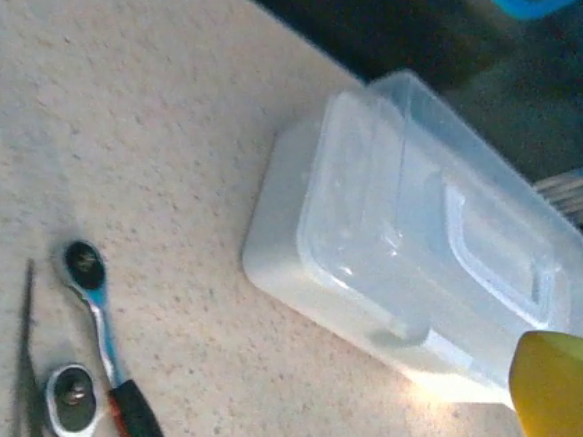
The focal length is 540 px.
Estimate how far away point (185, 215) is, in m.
0.372
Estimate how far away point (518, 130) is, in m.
0.606
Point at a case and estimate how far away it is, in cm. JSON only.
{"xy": [441, 244], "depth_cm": 33.2}
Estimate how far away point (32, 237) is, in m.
0.304
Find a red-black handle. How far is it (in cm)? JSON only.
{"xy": [144, 434], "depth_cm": 28.8}
